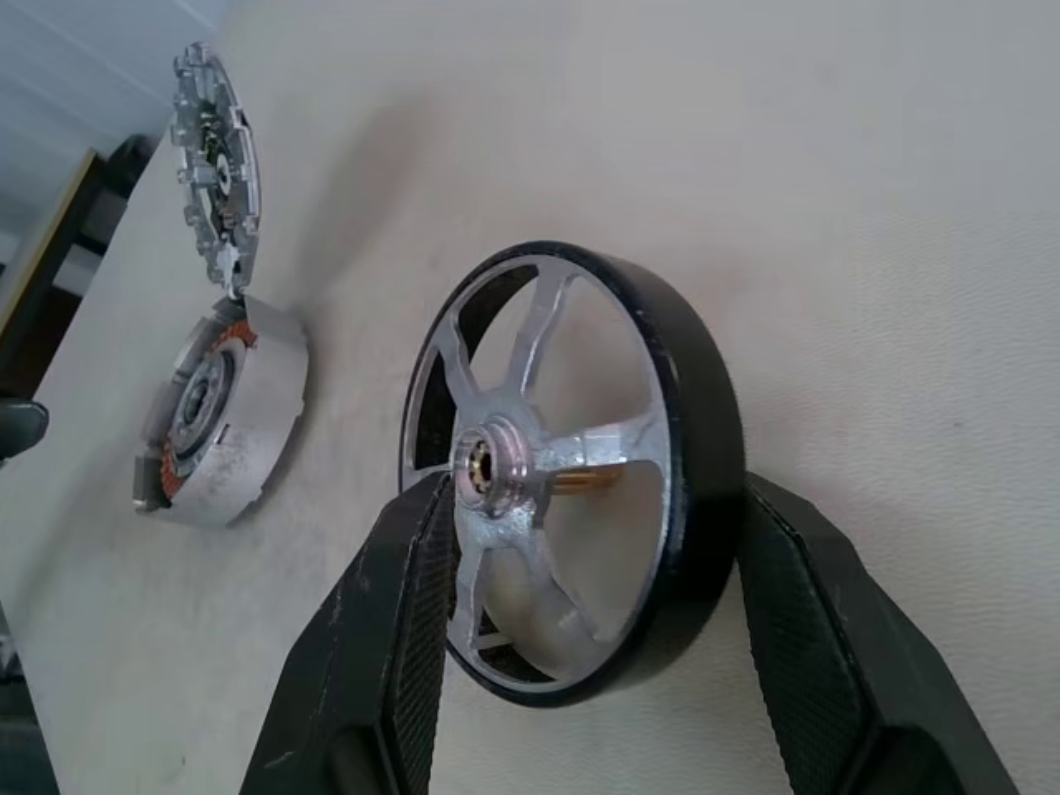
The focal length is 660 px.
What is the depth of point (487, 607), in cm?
11.1
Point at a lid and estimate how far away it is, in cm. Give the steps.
Position in the image: (211, 133)
Opposite edges: (196, 43), (238, 293)
Size in the image = √((238 - 196)² + (293 - 43)²) = 254 px
Physical size ≈ 9.0 cm
Depth = focal length · physical size / size in the image = 660 · 9.0 / 254 = 23.4 cm
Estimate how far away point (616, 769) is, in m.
0.110
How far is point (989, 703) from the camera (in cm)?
8.3
